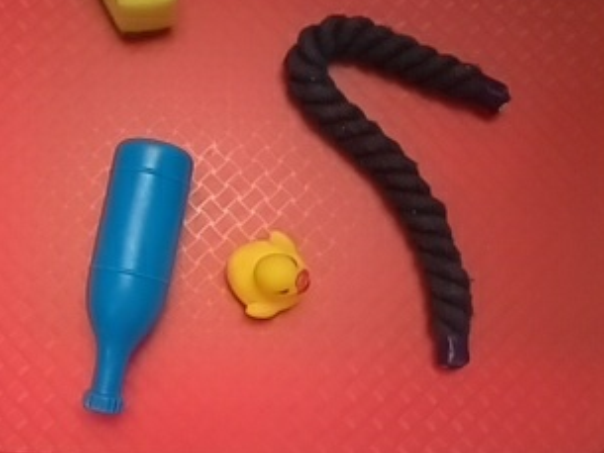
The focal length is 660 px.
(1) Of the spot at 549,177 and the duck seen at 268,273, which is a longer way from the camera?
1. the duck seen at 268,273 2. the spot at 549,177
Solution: 2. the spot at 549,177
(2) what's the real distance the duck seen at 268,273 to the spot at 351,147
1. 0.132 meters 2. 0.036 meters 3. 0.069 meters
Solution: 3. 0.069 meters
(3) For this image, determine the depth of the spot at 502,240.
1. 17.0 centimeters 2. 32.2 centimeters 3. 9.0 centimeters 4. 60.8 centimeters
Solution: 2. 32.2 centimeters
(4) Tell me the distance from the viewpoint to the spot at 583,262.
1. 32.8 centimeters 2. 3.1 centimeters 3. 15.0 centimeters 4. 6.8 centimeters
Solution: 1. 32.8 centimeters
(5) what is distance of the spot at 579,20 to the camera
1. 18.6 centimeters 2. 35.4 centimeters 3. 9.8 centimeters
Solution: 2. 35.4 centimeters
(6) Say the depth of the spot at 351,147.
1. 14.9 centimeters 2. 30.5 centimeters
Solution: 2. 30.5 centimeters
